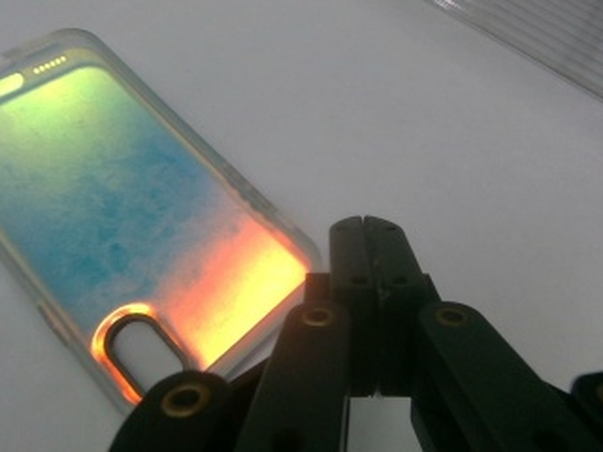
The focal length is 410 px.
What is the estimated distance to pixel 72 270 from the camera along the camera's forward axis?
136 mm

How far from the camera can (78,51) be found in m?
0.179

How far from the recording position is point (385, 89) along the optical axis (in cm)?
19.1

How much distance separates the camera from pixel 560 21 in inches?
9.15

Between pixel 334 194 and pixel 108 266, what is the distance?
8.4 cm

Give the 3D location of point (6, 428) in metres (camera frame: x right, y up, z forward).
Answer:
(-0.080, -0.055, 0.115)

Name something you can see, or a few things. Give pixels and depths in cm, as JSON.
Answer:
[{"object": "case", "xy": [100, 217], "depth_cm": 14.5}]

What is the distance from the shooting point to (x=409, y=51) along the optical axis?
206mm

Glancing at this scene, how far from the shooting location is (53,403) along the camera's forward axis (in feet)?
0.389

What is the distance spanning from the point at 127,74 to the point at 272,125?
65 mm

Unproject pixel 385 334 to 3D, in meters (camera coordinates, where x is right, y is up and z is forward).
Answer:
(0.013, -0.016, 0.061)

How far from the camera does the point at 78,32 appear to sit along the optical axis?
0.183 m

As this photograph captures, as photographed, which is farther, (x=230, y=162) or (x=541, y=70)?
(x=541, y=70)

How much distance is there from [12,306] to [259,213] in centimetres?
8.2

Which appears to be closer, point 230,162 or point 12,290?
point 12,290

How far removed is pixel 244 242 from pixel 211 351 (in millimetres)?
39

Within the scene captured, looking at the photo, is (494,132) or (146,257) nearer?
(146,257)

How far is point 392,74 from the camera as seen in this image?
197 mm
